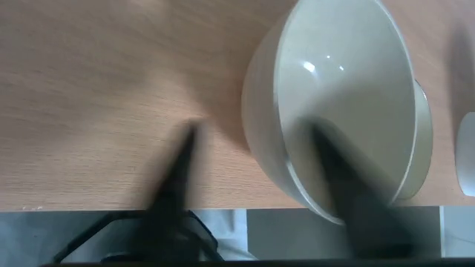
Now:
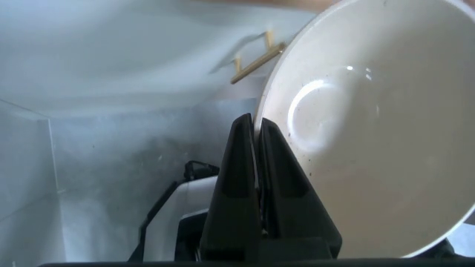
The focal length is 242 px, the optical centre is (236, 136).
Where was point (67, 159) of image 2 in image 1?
out of view
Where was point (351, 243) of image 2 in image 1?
out of view
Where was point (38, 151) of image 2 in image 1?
out of view
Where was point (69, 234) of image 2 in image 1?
out of view
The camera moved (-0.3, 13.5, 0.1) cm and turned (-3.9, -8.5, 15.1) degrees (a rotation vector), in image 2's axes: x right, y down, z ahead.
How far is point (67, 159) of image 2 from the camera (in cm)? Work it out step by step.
Same point in image 1: out of view, so can't triangulate
Depth ≈ 72.8 cm
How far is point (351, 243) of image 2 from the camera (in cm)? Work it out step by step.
Same point in image 1: out of view, so can't triangulate
Depth ≈ 16.1 cm
